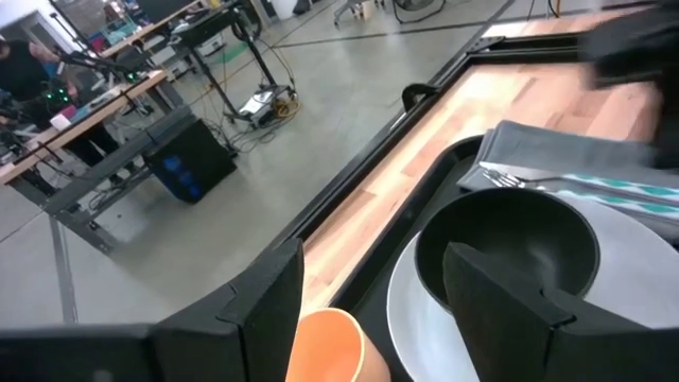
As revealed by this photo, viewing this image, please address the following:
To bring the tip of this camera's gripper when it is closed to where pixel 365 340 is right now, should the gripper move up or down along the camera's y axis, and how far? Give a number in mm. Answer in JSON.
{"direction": "down", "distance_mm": 103}

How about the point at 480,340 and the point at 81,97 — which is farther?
the point at 81,97

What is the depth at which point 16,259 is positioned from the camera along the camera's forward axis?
10.869 ft

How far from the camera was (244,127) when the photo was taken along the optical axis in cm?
340.8

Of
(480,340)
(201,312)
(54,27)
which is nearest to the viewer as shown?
(201,312)

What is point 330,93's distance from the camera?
3240mm

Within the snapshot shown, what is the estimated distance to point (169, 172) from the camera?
2.516 m

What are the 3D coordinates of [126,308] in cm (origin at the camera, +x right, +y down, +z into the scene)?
(-133.3, 70.4, 210.2)

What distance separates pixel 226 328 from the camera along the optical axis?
56 mm

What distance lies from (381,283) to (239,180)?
2453 millimetres

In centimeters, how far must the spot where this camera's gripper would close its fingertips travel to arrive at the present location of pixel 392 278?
28.9

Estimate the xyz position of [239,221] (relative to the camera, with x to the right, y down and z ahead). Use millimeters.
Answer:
(-697, 182, 2319)

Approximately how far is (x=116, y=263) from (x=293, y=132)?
170.5 centimetres

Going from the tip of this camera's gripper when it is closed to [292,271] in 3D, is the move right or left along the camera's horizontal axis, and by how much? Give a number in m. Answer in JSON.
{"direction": "left", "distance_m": 0.023}

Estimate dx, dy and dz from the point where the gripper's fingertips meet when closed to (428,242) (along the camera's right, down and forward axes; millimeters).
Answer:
(77, 30, 241)

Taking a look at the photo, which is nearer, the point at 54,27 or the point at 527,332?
the point at 527,332

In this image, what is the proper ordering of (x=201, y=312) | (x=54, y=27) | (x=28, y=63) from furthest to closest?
(x=54, y=27) → (x=28, y=63) → (x=201, y=312)

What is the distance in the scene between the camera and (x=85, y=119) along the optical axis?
7.421ft

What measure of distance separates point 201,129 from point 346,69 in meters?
1.657

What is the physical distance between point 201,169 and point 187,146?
20.6cm

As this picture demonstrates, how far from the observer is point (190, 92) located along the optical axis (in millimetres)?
4239

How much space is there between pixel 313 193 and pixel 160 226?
134.1cm

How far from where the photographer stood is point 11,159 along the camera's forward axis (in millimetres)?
2329

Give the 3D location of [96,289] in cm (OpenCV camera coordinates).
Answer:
(-174.4, 67.1, 240.4)

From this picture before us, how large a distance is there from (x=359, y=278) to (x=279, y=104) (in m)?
3.103

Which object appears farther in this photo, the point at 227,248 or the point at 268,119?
the point at 268,119

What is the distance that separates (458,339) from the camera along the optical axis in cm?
32.8
